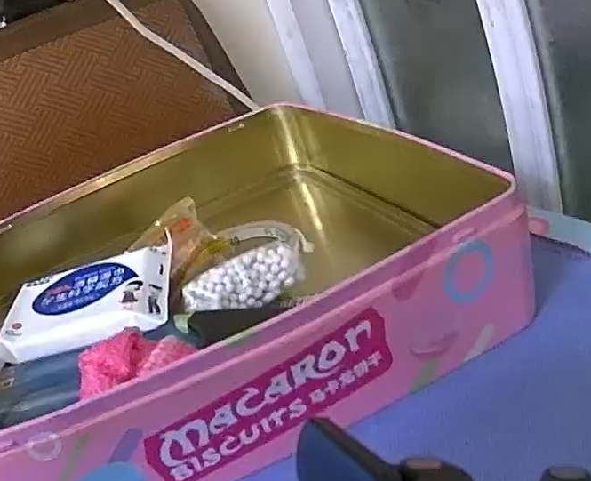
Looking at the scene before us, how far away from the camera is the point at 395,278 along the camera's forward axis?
0.26 m

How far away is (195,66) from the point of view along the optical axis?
0.56 m

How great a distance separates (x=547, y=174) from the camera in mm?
489

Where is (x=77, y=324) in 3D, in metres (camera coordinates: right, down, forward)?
(-0.108, 0.042, 0.319)

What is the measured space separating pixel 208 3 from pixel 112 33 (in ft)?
0.41

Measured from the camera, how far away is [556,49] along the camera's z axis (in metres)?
0.45

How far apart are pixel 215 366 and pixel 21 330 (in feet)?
0.47

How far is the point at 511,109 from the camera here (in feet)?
1.60

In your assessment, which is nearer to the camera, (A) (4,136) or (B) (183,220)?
(B) (183,220)

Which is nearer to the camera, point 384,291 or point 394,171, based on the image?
point 384,291

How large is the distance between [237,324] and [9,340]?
12.3 centimetres

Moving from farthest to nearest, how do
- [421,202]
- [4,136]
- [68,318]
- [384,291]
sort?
[4,136] → [421,202] → [68,318] → [384,291]

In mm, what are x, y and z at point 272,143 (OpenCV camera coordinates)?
(-18, -80, 547)

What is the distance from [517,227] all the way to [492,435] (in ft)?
0.30

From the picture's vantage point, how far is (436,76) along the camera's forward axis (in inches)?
24.19

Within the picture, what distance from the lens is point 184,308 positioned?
0.33m

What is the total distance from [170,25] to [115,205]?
0.20m

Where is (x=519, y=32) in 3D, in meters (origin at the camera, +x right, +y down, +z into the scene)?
(0.168, -0.146, 0.445)

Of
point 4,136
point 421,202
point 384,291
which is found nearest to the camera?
point 384,291

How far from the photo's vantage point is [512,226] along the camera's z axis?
0.28m

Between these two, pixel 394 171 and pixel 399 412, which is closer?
pixel 399 412

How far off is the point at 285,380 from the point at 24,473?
0.11 meters

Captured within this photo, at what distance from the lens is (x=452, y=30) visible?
56.5 cm
